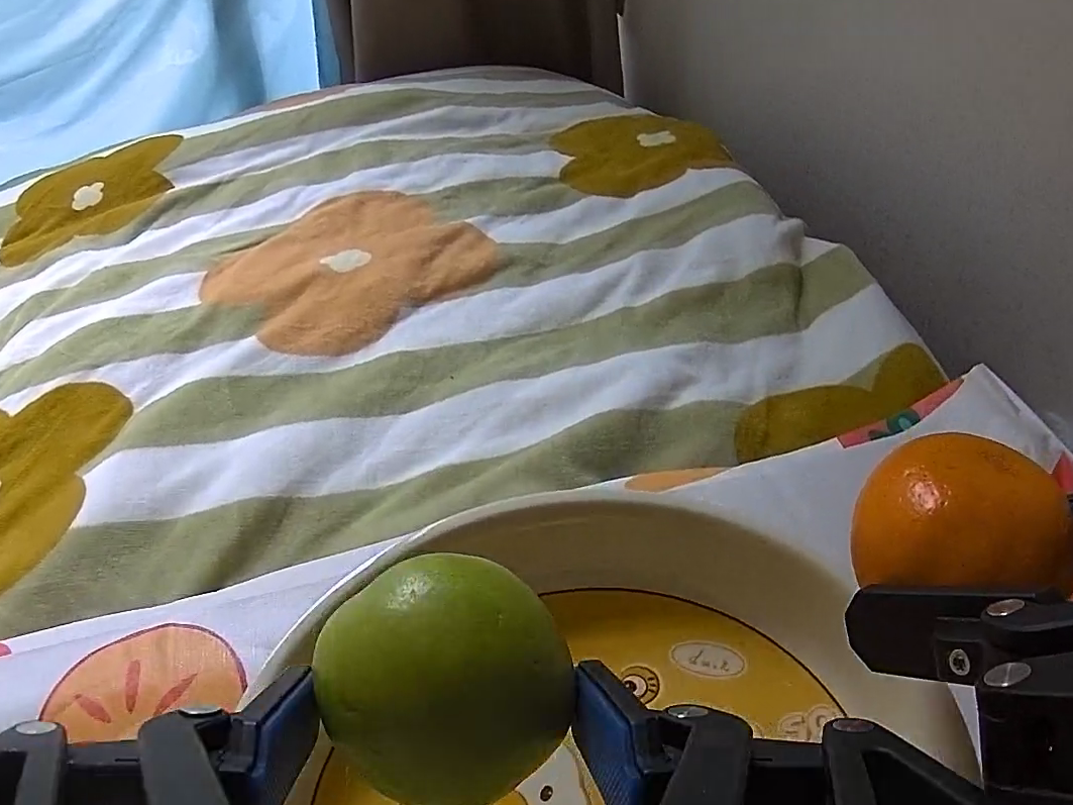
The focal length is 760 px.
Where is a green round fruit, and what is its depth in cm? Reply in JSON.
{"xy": [445, 686], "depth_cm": 12.5}
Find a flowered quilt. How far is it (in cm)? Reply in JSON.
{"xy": [165, 367], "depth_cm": 61.8}
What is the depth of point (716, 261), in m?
0.631
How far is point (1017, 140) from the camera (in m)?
0.510
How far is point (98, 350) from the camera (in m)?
0.645
